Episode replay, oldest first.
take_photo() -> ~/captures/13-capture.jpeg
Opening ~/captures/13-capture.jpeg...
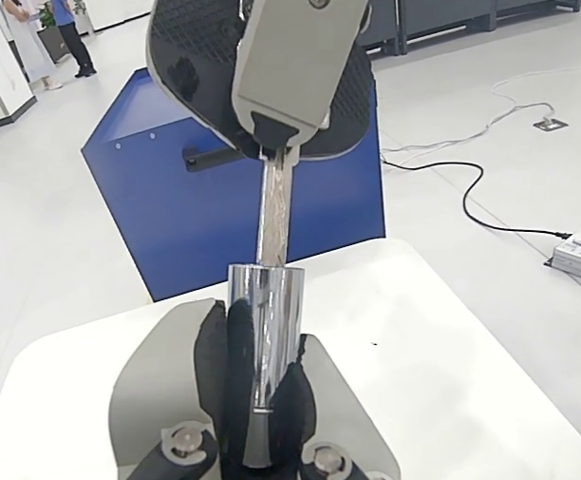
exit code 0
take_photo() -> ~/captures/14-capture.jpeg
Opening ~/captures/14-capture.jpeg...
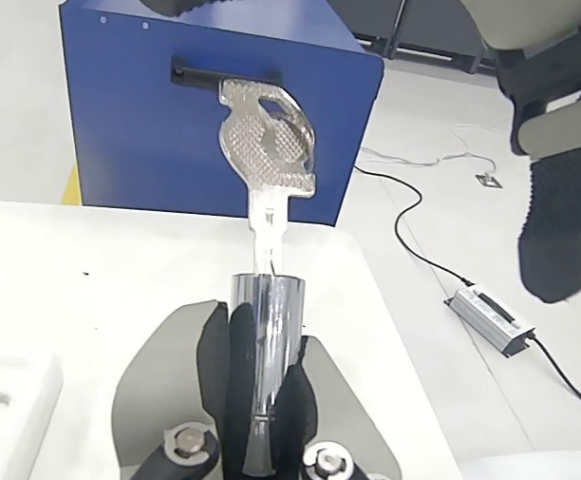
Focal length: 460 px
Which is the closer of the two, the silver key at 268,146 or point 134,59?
The silver key at 268,146
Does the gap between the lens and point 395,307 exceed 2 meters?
No
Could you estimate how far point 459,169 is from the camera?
2.753 meters
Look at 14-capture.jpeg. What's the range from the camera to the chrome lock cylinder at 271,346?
0.109 meters
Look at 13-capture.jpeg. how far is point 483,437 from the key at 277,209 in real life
0.359 meters
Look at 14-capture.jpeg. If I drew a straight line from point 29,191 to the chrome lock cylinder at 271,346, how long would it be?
1.897 meters
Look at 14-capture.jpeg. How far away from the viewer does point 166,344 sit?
0.100 meters
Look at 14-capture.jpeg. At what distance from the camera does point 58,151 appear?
2.000 meters
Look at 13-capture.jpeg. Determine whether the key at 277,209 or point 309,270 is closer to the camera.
The key at 277,209
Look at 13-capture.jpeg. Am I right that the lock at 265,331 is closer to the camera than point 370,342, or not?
Yes
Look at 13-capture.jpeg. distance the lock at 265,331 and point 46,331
1.991 meters
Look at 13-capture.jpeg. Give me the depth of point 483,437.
0.376 meters
